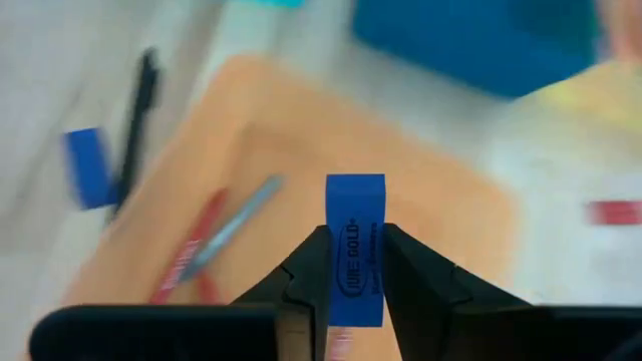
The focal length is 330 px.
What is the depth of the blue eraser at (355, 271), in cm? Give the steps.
Real span ≈ 4.9 cm
Edge pixels: (355, 173), (355, 326)
Span in pixels = 326 − 173 = 153 px
Distance = focal length × real span / span in pixels = 330 × 4.9 / 153 = 10.6 cm
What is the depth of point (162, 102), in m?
0.223
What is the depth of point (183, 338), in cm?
3.5
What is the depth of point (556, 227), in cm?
26.5
